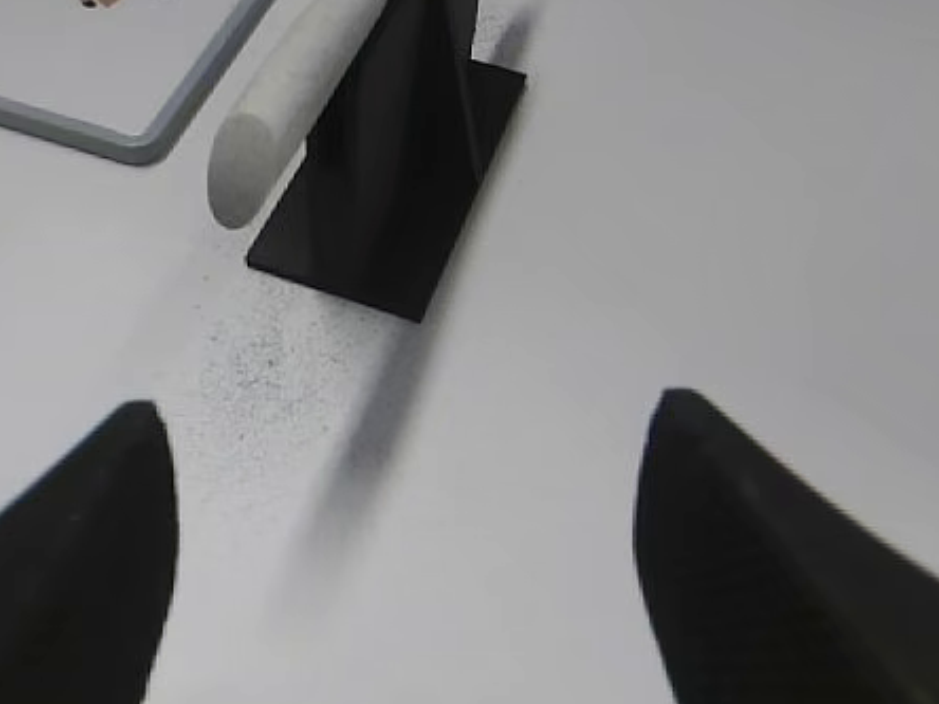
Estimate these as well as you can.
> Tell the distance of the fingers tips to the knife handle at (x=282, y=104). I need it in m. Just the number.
0.171
